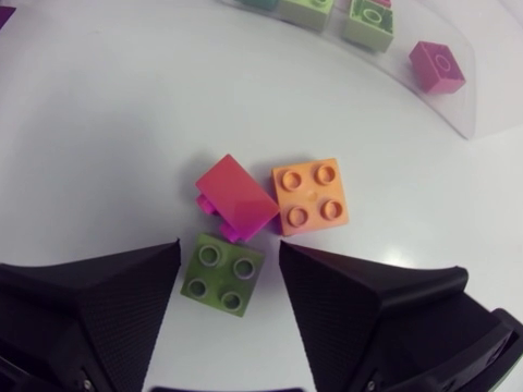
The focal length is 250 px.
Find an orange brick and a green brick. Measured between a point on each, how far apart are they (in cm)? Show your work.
Orange brick: at (309, 191), depth ~ 10.7 cm
Green brick: at (224, 267), depth ~ 11.1 cm
Offset in the image plane ~ 5.2 cm
Depth offset = 11.1 - 10.7 = 0.4 cm
Straight-line distance = sqrt(offset in the image plane**2 + depth offset**2) = sqrt(5.2**2 + 0.4**2) = 5.2 cm
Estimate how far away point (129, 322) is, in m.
0.065
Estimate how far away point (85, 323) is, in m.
0.043
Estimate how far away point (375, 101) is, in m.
0.131
